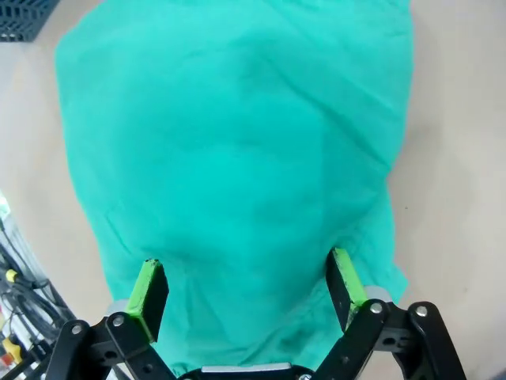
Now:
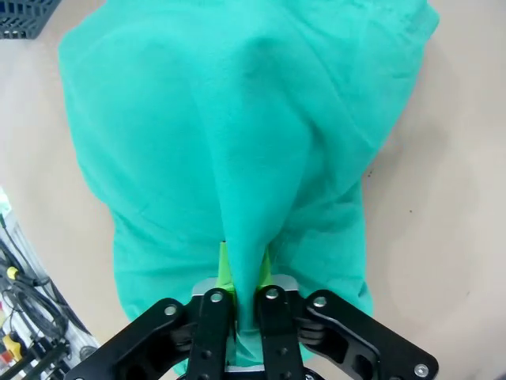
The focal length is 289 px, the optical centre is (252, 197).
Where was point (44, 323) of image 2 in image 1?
[44, 325]
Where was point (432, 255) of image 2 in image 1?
[430, 253]
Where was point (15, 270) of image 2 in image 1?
[14, 273]
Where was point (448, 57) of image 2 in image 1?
[444, 56]
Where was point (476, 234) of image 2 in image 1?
[473, 232]
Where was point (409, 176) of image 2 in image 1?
[406, 175]
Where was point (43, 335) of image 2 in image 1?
[42, 337]
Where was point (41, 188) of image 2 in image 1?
[39, 191]
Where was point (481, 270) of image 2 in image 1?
[479, 267]
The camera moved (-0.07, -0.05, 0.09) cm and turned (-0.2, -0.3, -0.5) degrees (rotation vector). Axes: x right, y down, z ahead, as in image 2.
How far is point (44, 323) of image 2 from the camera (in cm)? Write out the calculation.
In image 1: (44, 325)
Lens distortion: too large to triangulate
Depth ~ 58.0 cm
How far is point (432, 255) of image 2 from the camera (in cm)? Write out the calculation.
In image 1: (430, 253)
Lens distortion: too large to triangulate
Depth ~ 17.3 cm
